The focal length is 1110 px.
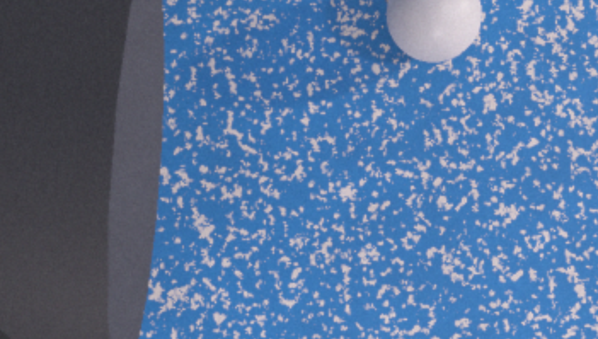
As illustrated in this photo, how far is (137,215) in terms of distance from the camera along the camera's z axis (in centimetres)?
27.3

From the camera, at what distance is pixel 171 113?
48.5 cm

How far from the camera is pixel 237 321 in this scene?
0.480 metres

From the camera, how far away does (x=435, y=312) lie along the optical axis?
483 mm

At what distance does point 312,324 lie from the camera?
48.1 centimetres

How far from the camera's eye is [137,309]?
0.942ft

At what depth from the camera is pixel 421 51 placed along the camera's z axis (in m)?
0.462
